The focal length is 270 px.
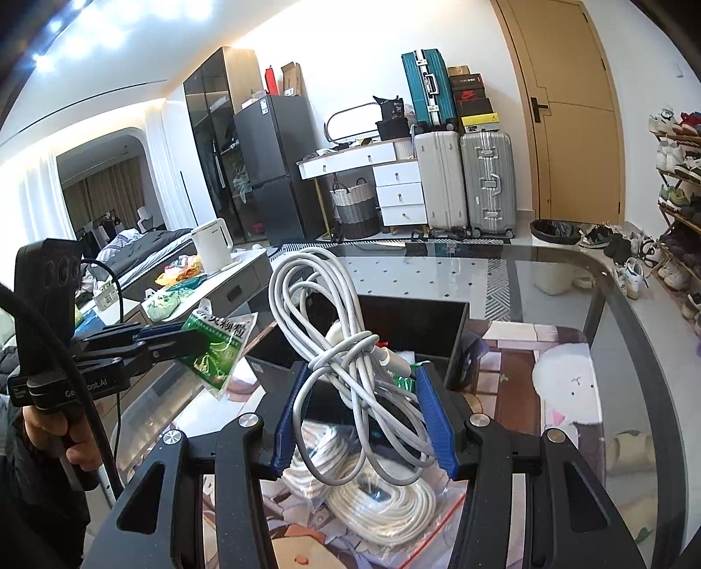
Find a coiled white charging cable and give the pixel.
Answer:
[333,333]

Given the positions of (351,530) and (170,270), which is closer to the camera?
(351,530)

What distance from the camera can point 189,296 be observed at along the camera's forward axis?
3.259ft

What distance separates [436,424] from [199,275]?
1.394 metres

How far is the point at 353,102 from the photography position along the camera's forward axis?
79.42 inches

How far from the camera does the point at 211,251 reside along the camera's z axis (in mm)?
1148

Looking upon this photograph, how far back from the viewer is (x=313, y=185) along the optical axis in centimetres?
243.4

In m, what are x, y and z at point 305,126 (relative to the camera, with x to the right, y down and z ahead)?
(-0.577, -1.778, 2.240)

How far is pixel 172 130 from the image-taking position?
8.033 feet

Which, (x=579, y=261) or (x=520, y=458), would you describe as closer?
(x=520, y=458)

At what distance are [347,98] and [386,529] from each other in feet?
9.260

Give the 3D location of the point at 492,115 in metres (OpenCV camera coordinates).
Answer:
(0.943, -1.369, 1.437)

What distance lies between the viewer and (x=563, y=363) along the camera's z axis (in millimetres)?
243

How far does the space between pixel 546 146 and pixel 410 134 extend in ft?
3.812

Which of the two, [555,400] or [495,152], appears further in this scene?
[495,152]

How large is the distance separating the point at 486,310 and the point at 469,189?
1726mm

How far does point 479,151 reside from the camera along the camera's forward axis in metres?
1.533

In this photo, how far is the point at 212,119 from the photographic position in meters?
2.250

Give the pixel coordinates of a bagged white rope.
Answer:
(377, 504)
